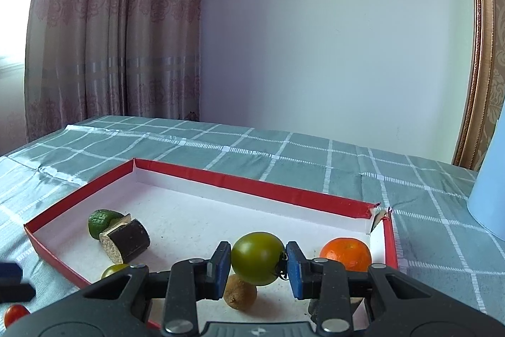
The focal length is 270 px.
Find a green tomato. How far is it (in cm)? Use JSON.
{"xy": [255, 256], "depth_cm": 13.2}
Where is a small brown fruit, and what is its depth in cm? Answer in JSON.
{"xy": [239, 295], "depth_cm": 17.3}
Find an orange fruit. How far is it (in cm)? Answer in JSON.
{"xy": [350, 251], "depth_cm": 19.8}
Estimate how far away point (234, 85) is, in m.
1.20
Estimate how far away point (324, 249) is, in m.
0.21
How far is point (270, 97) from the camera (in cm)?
113.7
